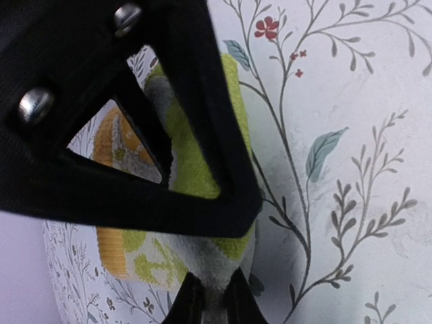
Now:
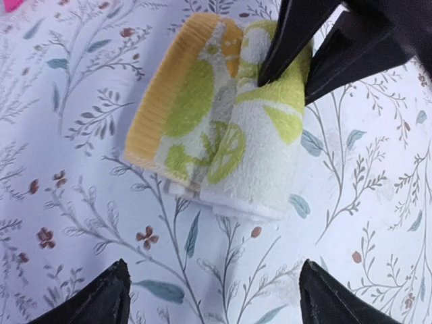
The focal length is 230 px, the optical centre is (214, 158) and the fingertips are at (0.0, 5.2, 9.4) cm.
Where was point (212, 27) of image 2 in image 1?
[110, 130]
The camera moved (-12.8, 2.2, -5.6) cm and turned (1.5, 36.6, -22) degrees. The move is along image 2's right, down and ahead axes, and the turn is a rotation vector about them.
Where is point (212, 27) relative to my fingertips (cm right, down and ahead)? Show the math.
Same point in image 1: (110, 130)
Lens distortion: significant, but it mostly cancels in the depth
With the camera's turn undone = (110, 130) rotated by (-1.5, -36.6, 22) degrees = (-145, 7)
Disparity in x = -145 - 212 = -357 px
Pixels from centre = -145 - 214 = -359 px
Depth = (focal length · move right - pixels from centre · move ahead) / disparity = (230 · (-12.8) - (-359) · (-5.6)) / (-357) = (-2944 - 2010.4) / (-357) = -4954.4 / (-357) = 13.9 cm
Right of the camera ≈ -0.1 cm
Down from the camera ≈ -8.9 cm
From the fingertips = (right, down, depth) - fingertips = (-0.1, -8.9, 13.9) - (0.0, 5.2, 9.4) = (-0.1, -14.1, 4.5) cm
Between the fingers? no
